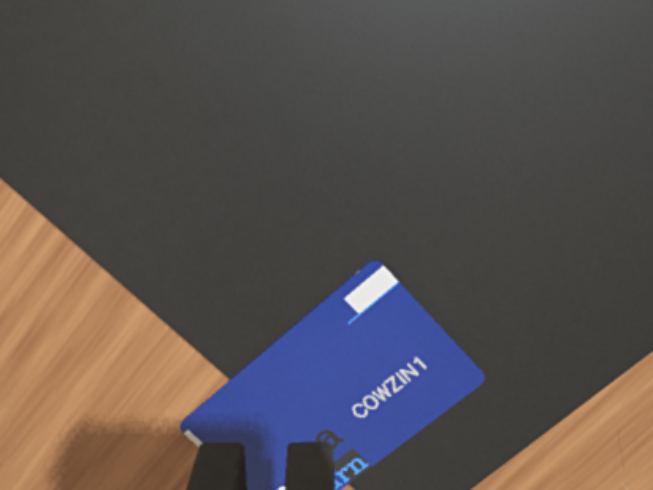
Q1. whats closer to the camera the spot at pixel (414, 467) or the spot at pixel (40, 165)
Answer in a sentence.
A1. Depth-wise, of the spot at pixel (414, 467) and the spot at pixel (40, 165), the nearer is the spot at pixel (40, 165).

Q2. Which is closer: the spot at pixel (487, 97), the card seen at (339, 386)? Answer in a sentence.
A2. Comparing how far the spot at pixel (487, 97) and the card seen at (339, 386) are from the camera, the nearer is the spot at pixel (487, 97).

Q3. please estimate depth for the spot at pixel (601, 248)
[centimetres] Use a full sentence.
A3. The distance from the camera to the spot at pixel (601, 248) comes out to 16.5 cm.

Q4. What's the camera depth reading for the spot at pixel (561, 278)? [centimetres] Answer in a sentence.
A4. The camera sees the spot at pixel (561, 278) at a depth of 16.8 cm.

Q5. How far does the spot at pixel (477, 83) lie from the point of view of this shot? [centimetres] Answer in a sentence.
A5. The camera sees the spot at pixel (477, 83) at a depth of 15.2 cm.

